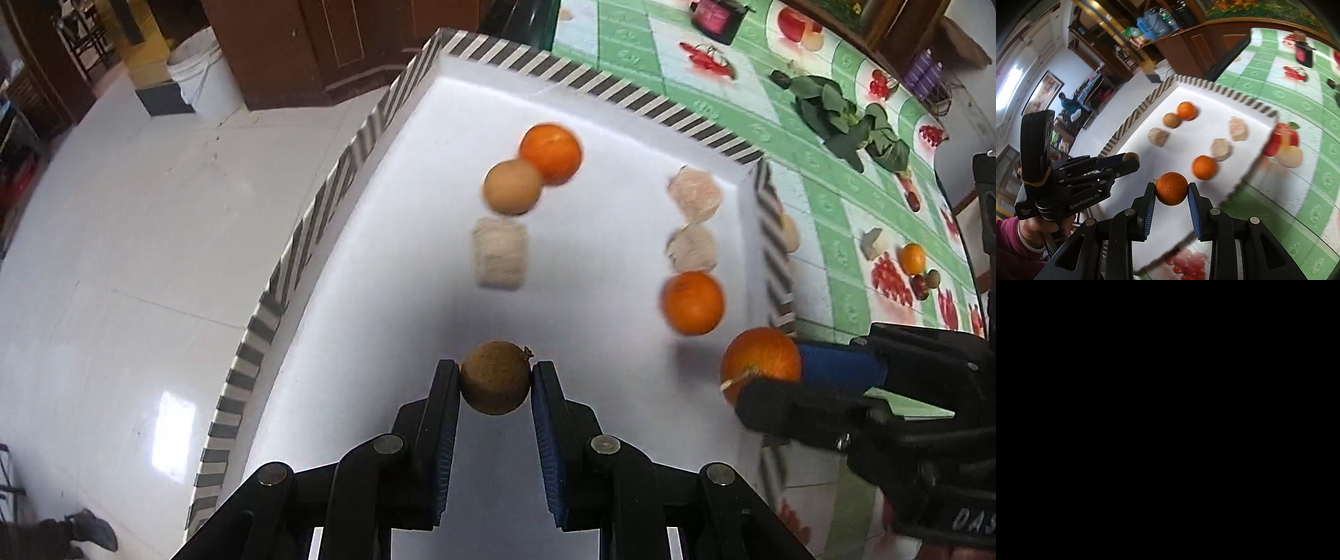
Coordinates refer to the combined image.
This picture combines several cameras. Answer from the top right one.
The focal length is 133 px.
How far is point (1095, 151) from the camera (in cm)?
215.2
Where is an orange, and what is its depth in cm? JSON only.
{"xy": [1171, 188], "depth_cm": 10.9}
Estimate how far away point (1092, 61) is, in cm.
292.5
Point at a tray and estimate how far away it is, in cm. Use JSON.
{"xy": [1224, 89], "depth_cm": 17.8}
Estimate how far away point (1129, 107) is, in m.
2.162
